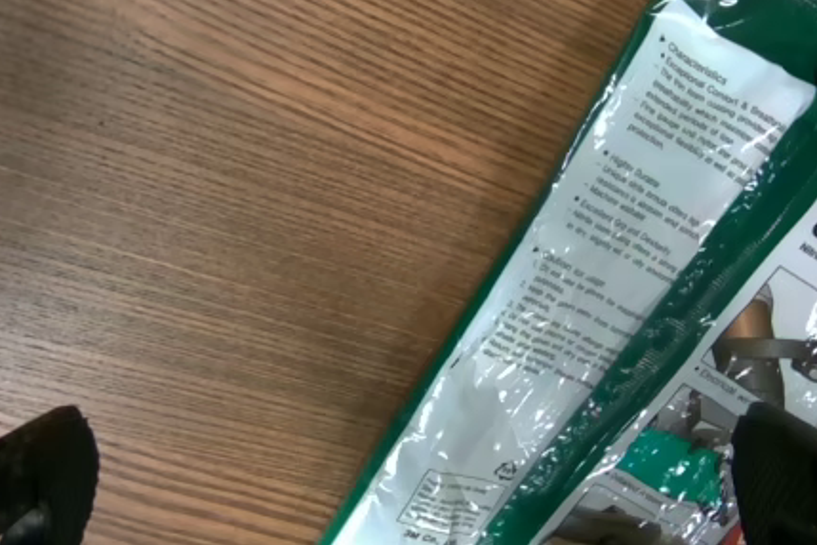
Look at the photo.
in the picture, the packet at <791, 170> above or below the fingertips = above
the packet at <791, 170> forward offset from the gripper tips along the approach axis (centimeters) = 10
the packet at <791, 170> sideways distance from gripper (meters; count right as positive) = +0.11
